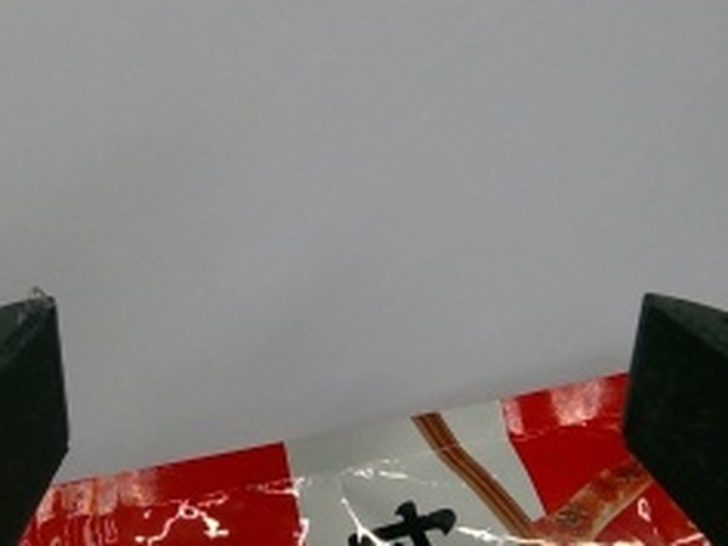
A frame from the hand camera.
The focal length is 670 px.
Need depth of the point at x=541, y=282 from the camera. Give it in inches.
8.7
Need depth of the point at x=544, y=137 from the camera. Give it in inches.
10.0
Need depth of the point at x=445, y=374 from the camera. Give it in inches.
7.9
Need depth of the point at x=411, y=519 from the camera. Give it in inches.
6.5
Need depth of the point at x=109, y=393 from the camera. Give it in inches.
7.3
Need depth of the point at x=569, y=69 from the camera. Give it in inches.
10.8
